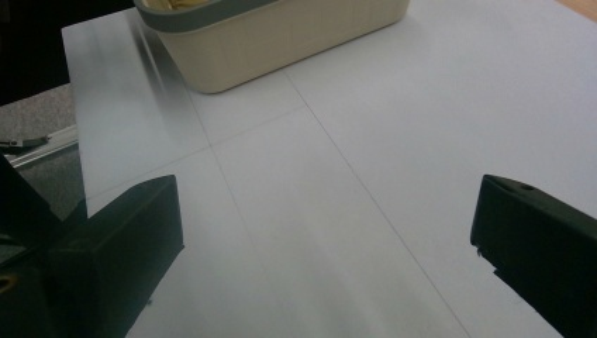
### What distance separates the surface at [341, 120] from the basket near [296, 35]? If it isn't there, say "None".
I'd say 8.7 centimetres.

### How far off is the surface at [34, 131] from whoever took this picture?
Looks like 114.6 centimetres.

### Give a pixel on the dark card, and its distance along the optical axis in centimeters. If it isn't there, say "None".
None

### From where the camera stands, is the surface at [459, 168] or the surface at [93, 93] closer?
Should be the surface at [459, 168].

